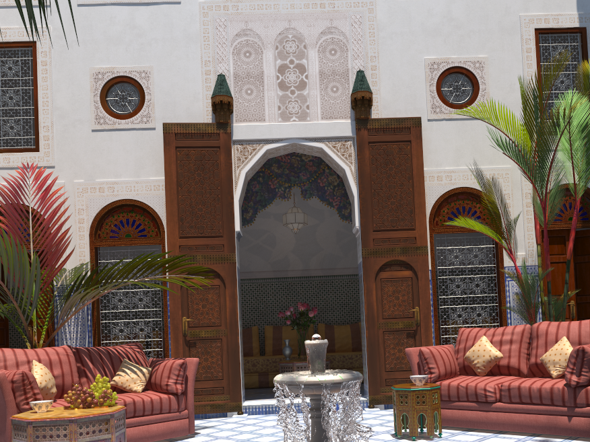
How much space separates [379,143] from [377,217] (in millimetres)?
649

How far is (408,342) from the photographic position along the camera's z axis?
16.2ft

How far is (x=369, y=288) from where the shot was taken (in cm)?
502

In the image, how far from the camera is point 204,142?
524 cm

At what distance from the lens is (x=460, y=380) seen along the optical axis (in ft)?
12.6

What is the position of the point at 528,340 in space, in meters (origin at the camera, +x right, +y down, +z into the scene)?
(1.62, 0.82, 3.97)

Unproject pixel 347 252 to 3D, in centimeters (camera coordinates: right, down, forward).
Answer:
(66, 40, 748)

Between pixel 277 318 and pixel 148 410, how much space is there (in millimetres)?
3657

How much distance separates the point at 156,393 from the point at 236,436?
2.04ft

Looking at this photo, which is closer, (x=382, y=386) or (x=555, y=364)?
(x=555, y=364)

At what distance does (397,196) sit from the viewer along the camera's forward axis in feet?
17.0

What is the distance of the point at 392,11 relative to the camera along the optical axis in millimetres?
5575

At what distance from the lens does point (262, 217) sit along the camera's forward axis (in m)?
7.55

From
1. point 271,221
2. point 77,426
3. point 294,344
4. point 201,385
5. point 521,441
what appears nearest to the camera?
point 77,426

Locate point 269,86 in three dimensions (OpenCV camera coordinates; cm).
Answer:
(-22, -116, 542)

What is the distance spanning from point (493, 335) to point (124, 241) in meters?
3.14

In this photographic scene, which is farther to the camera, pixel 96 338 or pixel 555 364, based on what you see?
pixel 96 338

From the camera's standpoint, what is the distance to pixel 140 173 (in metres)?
5.27

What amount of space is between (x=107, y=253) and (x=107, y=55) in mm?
2787

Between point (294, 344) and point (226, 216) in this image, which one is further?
point (294, 344)

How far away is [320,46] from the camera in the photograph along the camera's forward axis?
550 centimetres

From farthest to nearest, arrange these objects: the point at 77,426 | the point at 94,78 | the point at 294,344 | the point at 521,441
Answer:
the point at 294,344 → the point at 94,78 → the point at 521,441 → the point at 77,426

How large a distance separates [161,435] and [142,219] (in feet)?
6.80
